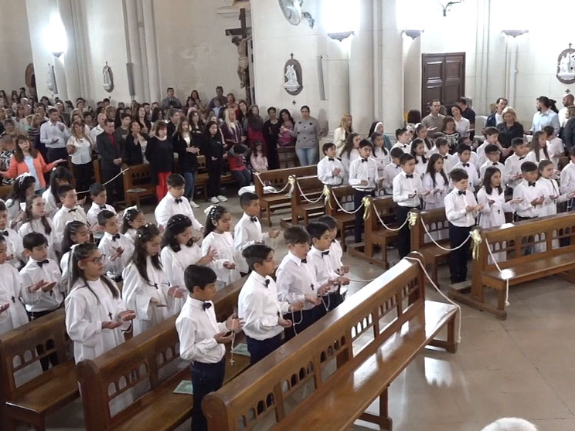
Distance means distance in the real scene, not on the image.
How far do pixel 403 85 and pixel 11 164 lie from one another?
730cm

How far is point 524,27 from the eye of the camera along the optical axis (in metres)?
13.5

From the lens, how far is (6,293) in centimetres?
510

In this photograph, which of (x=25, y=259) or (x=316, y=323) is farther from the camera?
(x=25, y=259)

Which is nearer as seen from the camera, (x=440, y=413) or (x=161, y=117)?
(x=440, y=413)

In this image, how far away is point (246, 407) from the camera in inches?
139

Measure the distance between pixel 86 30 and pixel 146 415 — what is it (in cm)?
1620

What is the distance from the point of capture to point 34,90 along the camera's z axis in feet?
77.9

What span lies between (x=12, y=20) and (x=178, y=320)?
23.4 m

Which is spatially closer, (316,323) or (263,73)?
(316,323)

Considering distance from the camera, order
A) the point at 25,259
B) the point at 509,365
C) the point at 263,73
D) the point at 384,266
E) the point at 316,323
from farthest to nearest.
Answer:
the point at 263,73 → the point at 384,266 → the point at 25,259 → the point at 509,365 → the point at 316,323

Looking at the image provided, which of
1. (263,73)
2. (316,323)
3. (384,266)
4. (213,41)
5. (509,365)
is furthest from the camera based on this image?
(213,41)

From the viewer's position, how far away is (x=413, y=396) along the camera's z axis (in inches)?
201

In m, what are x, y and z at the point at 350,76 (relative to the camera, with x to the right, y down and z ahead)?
(1.18, -2.61, 12.23)

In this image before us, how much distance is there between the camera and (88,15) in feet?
59.1

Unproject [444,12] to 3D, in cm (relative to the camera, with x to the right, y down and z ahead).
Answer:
(319, -414, 1326)

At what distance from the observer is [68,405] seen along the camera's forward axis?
204 inches

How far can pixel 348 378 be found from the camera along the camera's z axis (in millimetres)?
4492

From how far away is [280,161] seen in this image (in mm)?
13400

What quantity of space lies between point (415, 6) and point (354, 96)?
2360 mm

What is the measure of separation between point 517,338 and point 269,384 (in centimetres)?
322

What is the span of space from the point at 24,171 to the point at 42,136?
313 centimetres

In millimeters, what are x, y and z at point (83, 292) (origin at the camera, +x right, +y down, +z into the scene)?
(-1420, 536, 4561)
